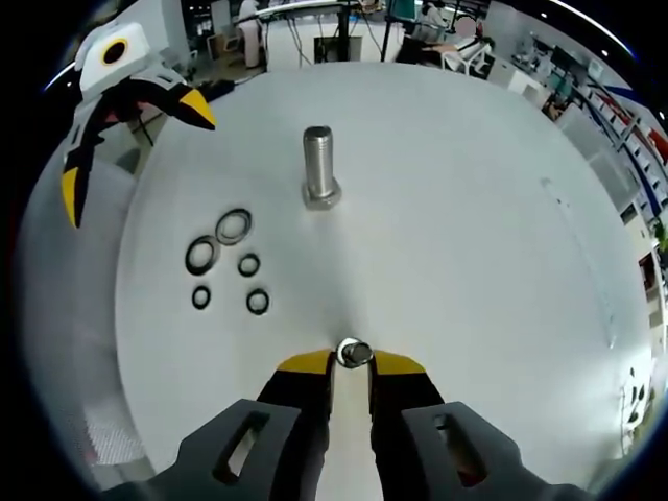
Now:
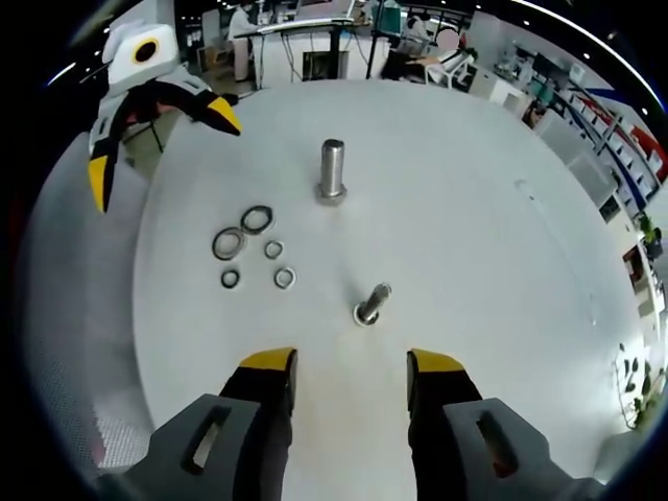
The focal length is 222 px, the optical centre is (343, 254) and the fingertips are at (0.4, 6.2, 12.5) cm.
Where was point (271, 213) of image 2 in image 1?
[250, 218]
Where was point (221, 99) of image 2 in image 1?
[196, 92]
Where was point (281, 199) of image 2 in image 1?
[262, 202]
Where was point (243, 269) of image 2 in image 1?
[215, 286]
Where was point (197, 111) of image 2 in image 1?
[170, 106]
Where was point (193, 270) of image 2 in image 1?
[166, 285]
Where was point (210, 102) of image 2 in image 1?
[182, 96]
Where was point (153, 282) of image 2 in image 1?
[131, 296]
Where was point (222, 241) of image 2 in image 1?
[196, 252]
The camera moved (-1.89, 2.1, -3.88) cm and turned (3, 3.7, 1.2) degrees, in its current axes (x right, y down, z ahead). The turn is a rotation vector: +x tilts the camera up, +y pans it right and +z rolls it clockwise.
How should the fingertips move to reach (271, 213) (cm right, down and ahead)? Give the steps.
Same point in image 1: (250, 218)
Lens distortion: too large to triangulate
Depth ≈ 20.5 cm
Right of the camera ≈ -7.0 cm
Down from the camera ≈ -4.0 cm
From the fingertips = (right, down, depth) - fingertips = (-7.0, -4.0, 20.5) - (0.4, 6.2, 12.5) = (-7.4, -10.2, 8.0) cm
Between the fingers? no
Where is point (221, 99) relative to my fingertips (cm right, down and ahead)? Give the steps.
Same point in image 1: (196, 92)
Lens distortion: too large to triangulate
Depth ≈ 15.7 cm
Right of the camera ≈ -12.3 cm
Down from the camera ≈ -15.7 cm
From the fingertips = (right, down, depth) - fingertips = (-12.3, -15.7, 15.7) - (0.4, 6.2, 12.5) = (-12.7, -21.9, 3.2) cm
Between the fingers? no
